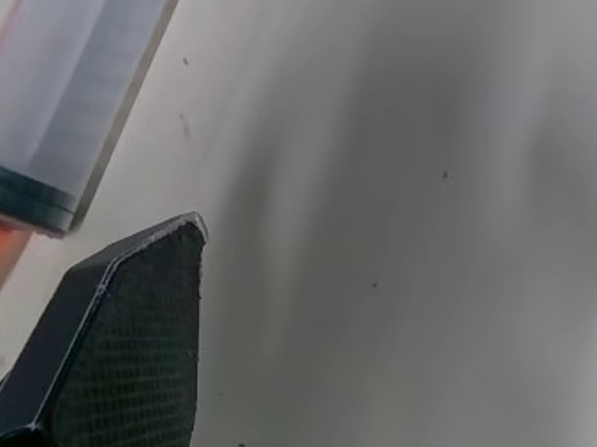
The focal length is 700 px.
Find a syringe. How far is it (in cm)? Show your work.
Pixel: (25, 146)
Endpoints: (5, 20), (130, 81)
Size in pixels = √((130 - 5)² + (81 - 20)²) = 139 px
Physical size ≈ 3.6 cm
Distance from the camera = focal length × physical size / size in pixels = 700 × 3.6 / 139 = 18.1 cm
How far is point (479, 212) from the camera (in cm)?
18.1
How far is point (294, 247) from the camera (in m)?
0.181
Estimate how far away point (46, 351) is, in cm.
6.8
